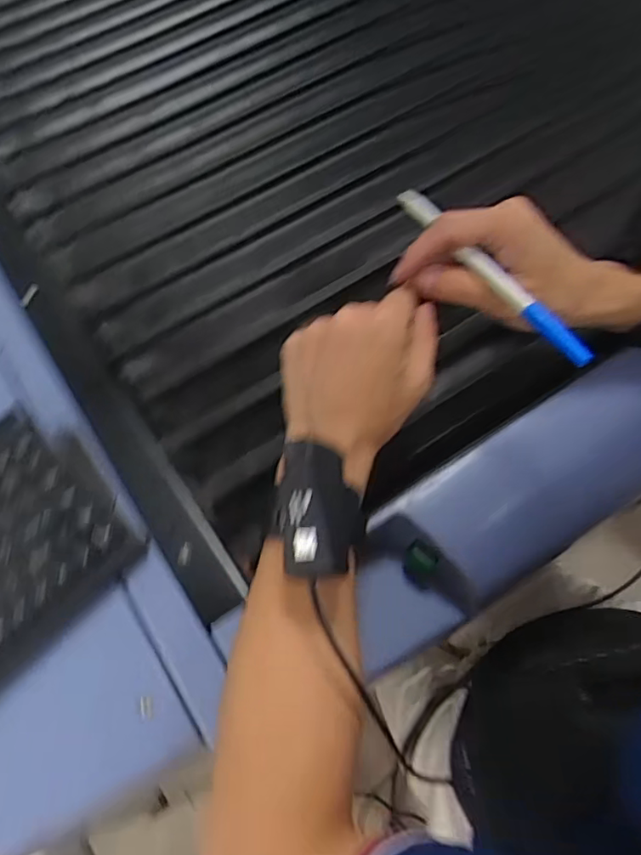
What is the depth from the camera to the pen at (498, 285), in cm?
36.8
